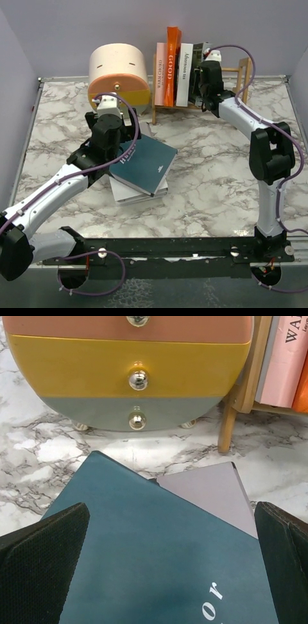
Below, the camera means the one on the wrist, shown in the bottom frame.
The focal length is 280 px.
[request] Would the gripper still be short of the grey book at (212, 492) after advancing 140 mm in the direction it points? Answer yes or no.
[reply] No
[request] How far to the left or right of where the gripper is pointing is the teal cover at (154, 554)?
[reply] About 0.6 in left.
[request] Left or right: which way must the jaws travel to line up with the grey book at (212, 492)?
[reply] For the grey book at (212, 492), it's right.
